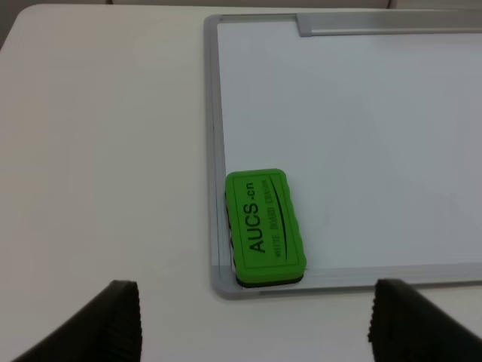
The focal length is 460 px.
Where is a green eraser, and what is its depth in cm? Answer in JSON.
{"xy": [263, 226], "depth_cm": 39.0}
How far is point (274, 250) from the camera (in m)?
0.377
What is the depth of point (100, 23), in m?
0.594
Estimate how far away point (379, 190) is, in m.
0.444
